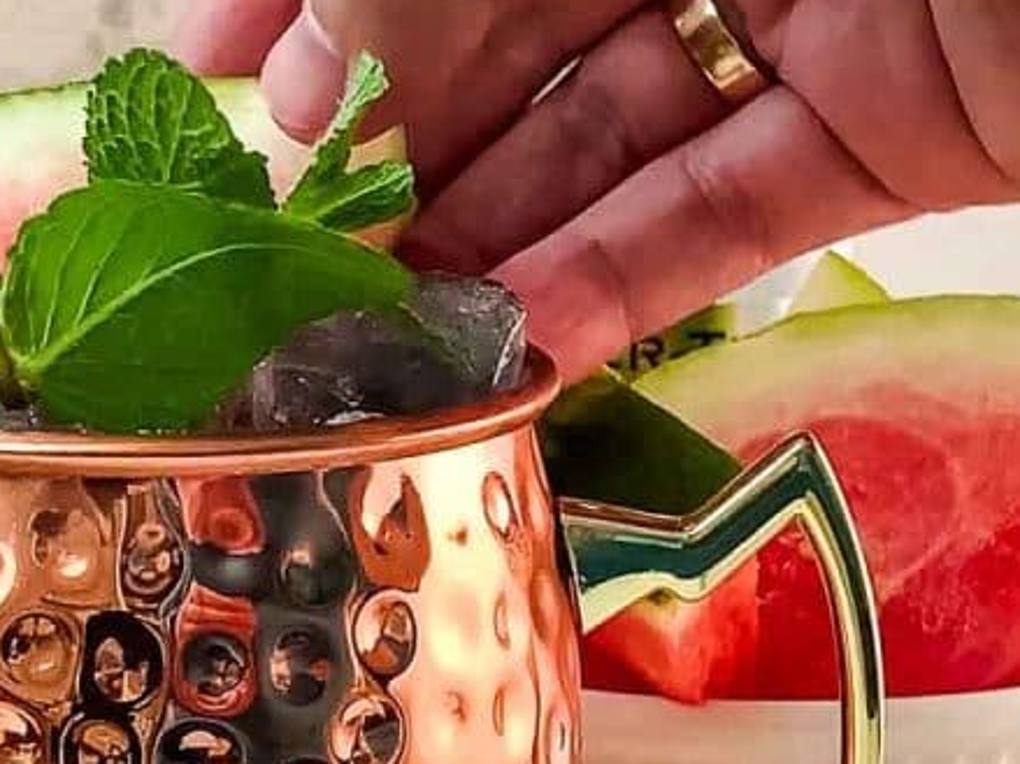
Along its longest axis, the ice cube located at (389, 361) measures 1.2 inches.
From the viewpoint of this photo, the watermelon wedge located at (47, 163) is 20.2 inches away.
